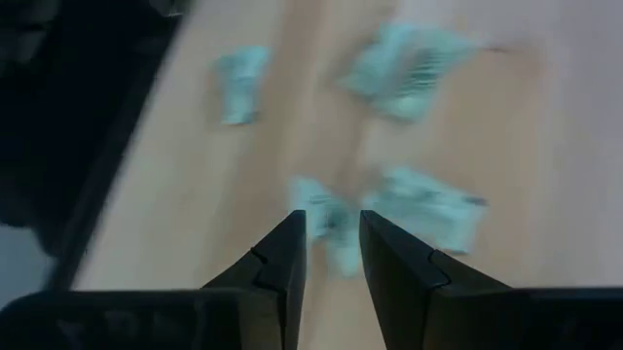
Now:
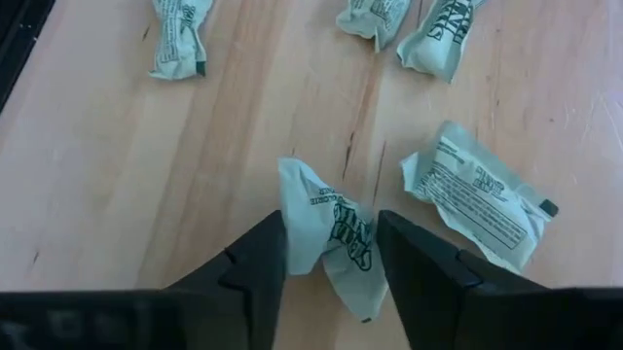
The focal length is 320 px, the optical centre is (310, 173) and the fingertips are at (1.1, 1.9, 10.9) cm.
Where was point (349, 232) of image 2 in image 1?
[337, 222]
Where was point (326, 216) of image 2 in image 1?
[322, 211]
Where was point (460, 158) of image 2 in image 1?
[407, 186]
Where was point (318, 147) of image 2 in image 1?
[325, 167]
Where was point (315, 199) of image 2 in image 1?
[318, 201]
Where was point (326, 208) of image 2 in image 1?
[323, 207]
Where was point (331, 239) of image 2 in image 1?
[326, 227]
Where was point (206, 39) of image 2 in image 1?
[258, 97]
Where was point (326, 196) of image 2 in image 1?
[325, 200]
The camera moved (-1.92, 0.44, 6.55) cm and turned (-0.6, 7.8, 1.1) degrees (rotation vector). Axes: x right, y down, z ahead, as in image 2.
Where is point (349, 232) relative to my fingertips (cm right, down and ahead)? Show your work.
In image 1: (337, 222)
Lens distortion: small
With the camera's turn undone = (337, 222) rotated by (0.6, -7.8, -1.1) degrees = (294, 218)
Disparity in x = 294 - 349 = -55 px
Pixels from centre = 294 - 310 = -16 px
Depth = (focal length * move right - pixels from centre * move ahead) / disparity = (320 * (-1.92) - (-16) * 6.55) / (-55) = (-614.4 - (-104.8)) / (-55) = -509.6 / (-55) = 9.3 cm
Right of the camera = (x - centre x) * depth / focal length = (349 - 310) * 9.3 / 320 = 1.1 cm
Down from the camera = (y - centre y) * depth / focal length = (232 - 173) * 9.3 / 320 = 1.7 cm
From the fingertips = (right, down, depth) - fingertips = (1.1, 1.7, 9.3) - (1.1, 1.9, 10.9) = (0.0, -0.2, -1.6) cm
If I closed now, would that point be between the fingertips? yes
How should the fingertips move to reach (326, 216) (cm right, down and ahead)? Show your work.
In image 1: (322, 211)
Lens distortion: small
With the camera's turn undone = (322, 211) rotated by (0.6, -7.8, -1.1) degrees = (279, 208)
Disparity in x = 279 - 326 = -47 px
Pixels from centre = 279 - 310 = -31 px
Depth = (focal length * move right - pixels from centre * move ahead) / disparity = (320 * (-1.92) - (-31) * 6.55) / (-47) = (-614.4 - (-203.05)) / (-47) = -411.35 / (-47) = 8.8 cm
Right of the camera = (x - centre x) * depth / focal length = (326 - 310) * 8.8 / 320 = 0.4 cm
Down from the camera = (y - centre y) * depth / focal length = (216 - 173) * 8.8 / 320 = 1.2 cm
From the fingertips = (right, down, depth) - fingertips = (0.4, 1.2, 8.8) - (1.1, 1.9, 10.9) = (-0.7, -0.7, -2.1) cm
If I closed now, would that point be between the fingertips? maybe
